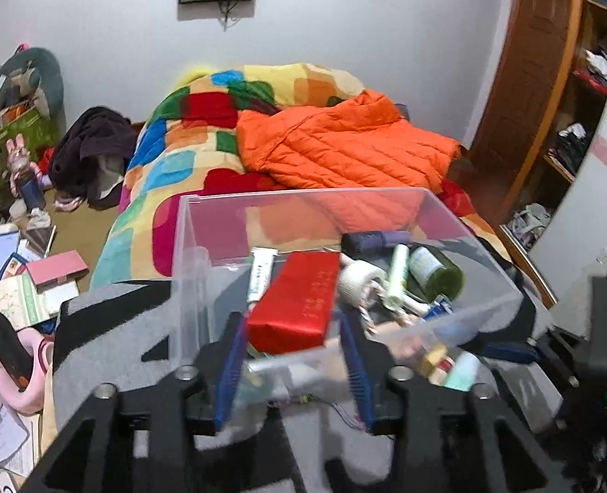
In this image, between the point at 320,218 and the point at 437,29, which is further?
the point at 437,29

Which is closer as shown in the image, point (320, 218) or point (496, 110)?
point (320, 218)

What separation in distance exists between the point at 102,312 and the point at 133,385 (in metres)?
0.083

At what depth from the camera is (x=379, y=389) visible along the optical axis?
0.235ft

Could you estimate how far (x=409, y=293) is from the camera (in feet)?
0.816

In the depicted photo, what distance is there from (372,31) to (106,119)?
1.547m

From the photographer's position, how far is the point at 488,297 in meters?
0.214

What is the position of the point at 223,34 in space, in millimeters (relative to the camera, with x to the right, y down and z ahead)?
(-425, -1152, 1169)

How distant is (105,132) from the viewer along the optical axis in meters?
0.648

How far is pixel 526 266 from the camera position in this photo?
1.155 meters

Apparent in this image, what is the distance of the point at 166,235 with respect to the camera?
1.242 ft

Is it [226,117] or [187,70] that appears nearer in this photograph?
[226,117]

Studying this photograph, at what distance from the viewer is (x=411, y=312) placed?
22.8 cm

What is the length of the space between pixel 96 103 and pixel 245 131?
133.7 cm

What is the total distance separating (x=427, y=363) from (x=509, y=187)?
2.273 metres

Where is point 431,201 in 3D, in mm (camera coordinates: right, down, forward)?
(140, -49, 283)

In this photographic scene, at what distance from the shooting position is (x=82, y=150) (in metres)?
0.595

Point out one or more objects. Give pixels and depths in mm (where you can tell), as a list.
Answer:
- clear plastic bin (466,235)
- green bottle (437,271): 225 mm
- wooden wardrobe (538,90)
- tape roll (357,276): 231 mm
- orange jacket (341,145): 536 mm
- red box (295,301): 206 mm
